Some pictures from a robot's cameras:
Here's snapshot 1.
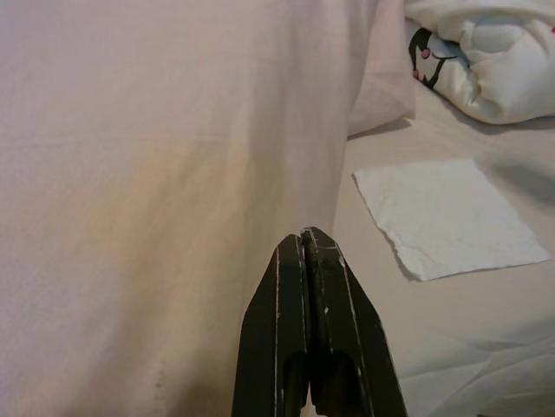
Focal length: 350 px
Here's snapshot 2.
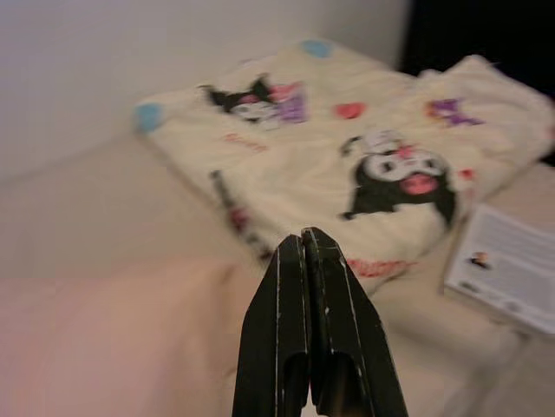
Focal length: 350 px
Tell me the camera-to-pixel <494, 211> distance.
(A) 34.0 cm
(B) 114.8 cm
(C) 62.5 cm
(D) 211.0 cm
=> (C) 62.5 cm
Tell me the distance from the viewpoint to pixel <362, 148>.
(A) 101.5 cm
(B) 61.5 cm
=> (B) 61.5 cm
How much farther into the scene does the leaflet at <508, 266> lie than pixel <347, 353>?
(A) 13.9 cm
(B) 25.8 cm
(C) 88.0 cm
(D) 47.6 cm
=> (D) 47.6 cm
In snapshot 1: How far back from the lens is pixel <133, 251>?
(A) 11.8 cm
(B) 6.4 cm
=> (A) 11.8 cm
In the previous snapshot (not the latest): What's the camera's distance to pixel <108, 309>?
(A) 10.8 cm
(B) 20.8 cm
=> (A) 10.8 cm
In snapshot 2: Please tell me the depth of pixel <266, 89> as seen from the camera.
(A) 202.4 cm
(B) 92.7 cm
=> (B) 92.7 cm
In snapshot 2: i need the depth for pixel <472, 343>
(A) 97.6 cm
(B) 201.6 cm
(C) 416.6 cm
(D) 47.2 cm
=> (D) 47.2 cm
